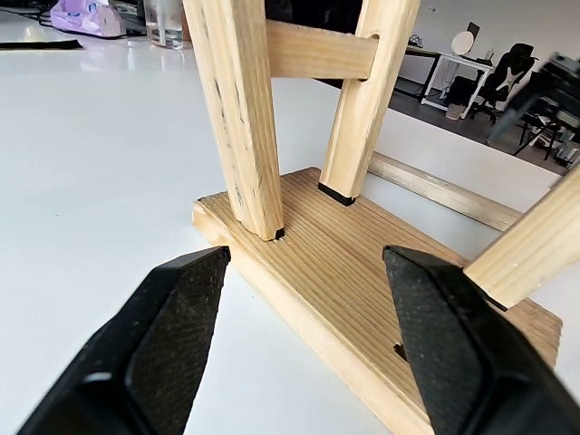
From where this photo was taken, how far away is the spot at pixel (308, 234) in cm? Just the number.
20.6
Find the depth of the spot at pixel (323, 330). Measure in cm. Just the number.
15.1
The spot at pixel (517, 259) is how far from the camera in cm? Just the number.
16.5
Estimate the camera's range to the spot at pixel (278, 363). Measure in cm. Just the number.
15.5
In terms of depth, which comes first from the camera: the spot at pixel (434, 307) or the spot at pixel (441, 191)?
spot at pixel (434, 307)
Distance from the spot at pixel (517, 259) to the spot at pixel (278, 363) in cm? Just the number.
15.4
